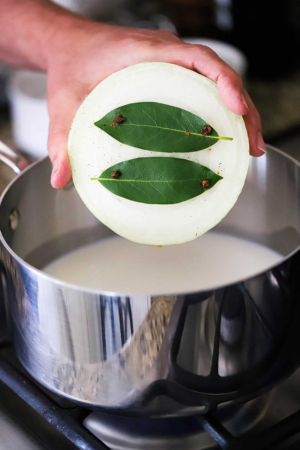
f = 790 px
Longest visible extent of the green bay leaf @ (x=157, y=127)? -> 7.3 cm
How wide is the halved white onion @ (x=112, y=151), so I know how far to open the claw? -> 9.7 cm
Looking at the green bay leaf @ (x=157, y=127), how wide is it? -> 2.5 cm
